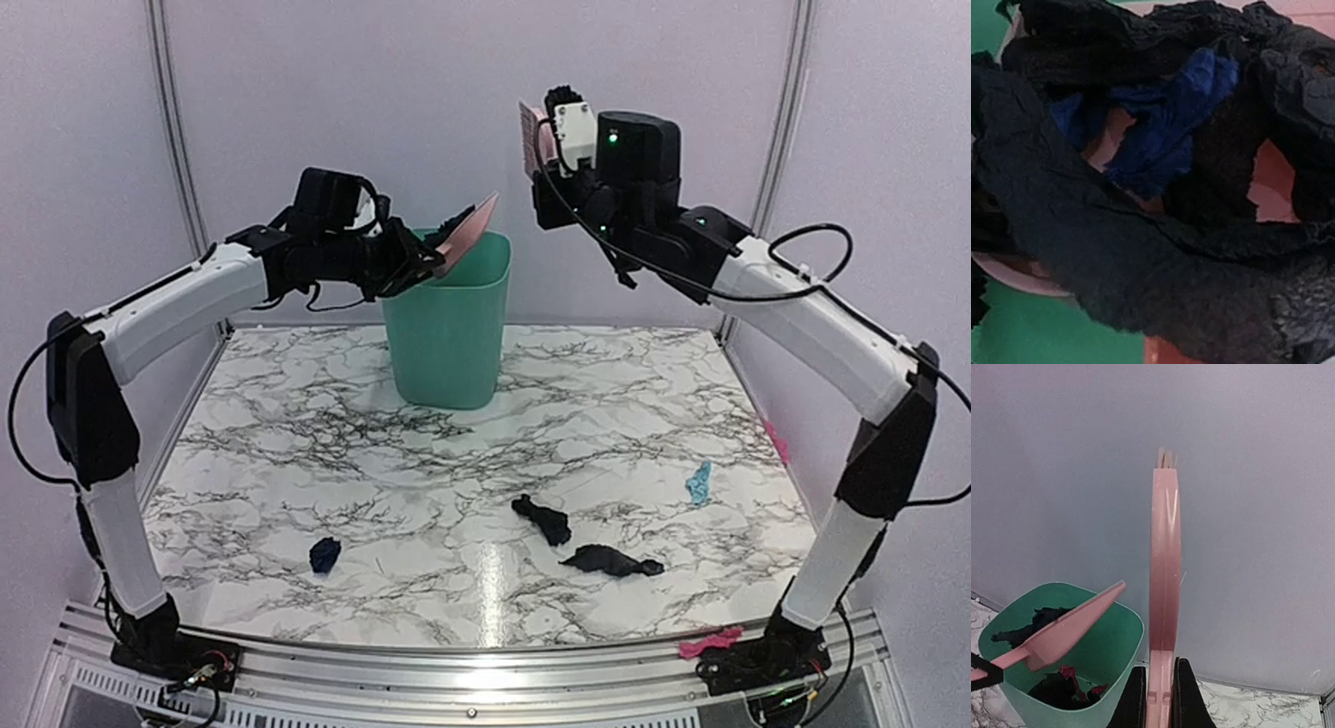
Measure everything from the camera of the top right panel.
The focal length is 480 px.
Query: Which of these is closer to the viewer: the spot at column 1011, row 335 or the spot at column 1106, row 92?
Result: the spot at column 1106, row 92
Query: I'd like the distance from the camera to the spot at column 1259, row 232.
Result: approx. 0.085 meters
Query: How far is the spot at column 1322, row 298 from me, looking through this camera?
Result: approx. 0.071 meters
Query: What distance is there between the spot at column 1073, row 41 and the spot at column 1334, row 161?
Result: approx. 0.071 meters
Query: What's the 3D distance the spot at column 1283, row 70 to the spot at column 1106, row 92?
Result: approx. 0.042 meters
